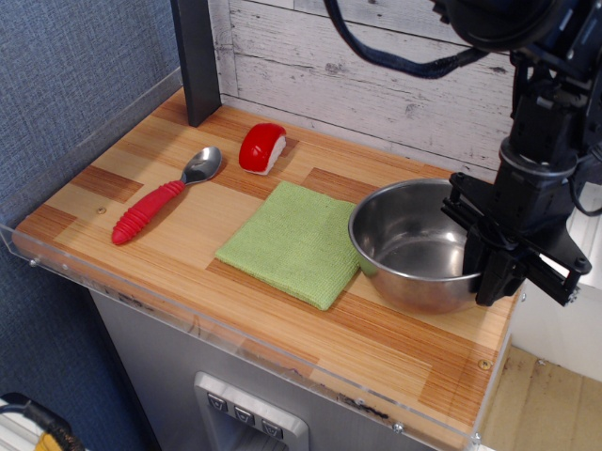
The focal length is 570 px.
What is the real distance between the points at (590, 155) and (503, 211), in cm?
5.4
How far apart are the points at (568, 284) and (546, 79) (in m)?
0.114
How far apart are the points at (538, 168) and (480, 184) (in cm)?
6.6
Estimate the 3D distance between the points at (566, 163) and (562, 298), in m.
0.076
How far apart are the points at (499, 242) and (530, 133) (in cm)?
7.9
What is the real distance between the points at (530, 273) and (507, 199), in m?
0.048
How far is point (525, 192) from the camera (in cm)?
31.2
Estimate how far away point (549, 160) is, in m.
0.294
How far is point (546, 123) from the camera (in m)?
0.288
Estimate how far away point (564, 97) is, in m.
0.287
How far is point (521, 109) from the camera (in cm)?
29.5
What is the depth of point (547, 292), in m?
0.329
